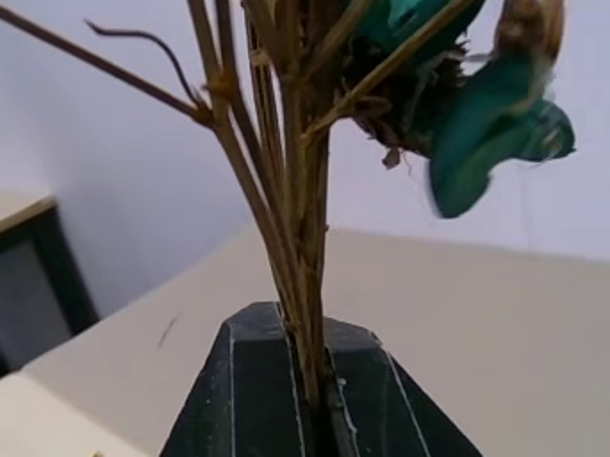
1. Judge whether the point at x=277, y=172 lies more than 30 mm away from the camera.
yes
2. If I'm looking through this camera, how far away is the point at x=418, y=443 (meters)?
0.066 m
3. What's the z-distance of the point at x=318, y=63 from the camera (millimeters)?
78 mm
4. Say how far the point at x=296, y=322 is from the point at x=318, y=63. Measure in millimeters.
29 mm
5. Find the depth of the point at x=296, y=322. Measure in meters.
0.079 m
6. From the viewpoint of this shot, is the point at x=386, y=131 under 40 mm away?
no
